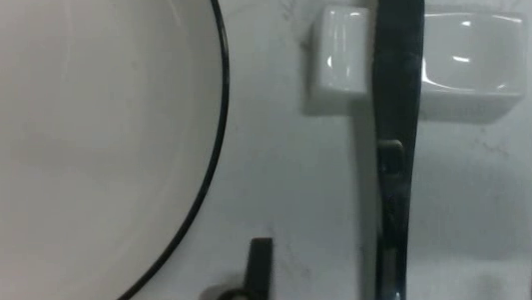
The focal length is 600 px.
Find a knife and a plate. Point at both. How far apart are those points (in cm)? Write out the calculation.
Knife: at (397, 55), depth: about 19.8 cm
Plate: at (105, 57), depth: about 20.9 cm
Difference across the image: about 9.9 cm
Depth difference = 20.9 - 19.8 = 1.1 cm
Straight-line distance = sqrt(difference across the image^2 + depth difference^2) = sqrt(9.9^2 + 1.1^2) = 10.0 cm
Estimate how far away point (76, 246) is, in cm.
19.9
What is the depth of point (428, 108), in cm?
20.5
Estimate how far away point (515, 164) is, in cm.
21.0
